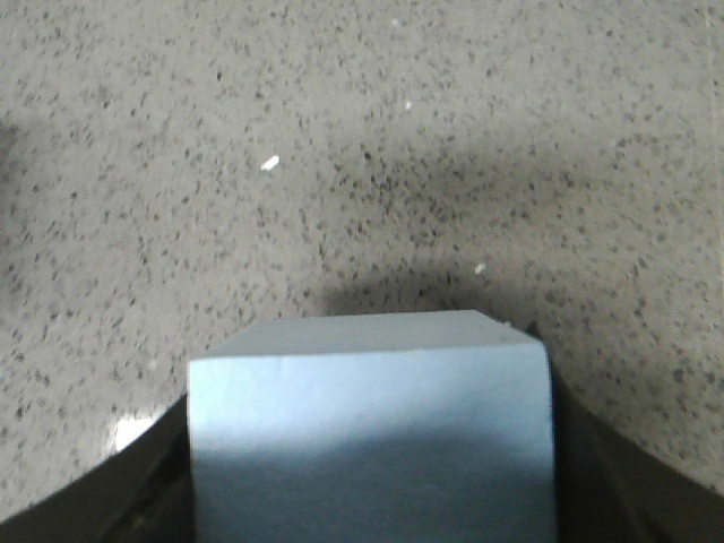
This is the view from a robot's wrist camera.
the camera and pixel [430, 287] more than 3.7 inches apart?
Yes.
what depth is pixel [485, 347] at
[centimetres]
That's 9.0 centimetres.
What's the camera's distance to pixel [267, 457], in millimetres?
Around 88 millimetres.
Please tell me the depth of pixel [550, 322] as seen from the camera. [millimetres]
Roughly 187 millimetres.
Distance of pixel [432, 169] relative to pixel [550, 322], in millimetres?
Straight line: 66 millimetres.
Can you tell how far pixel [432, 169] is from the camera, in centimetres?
I'd estimate 19.6 centimetres.
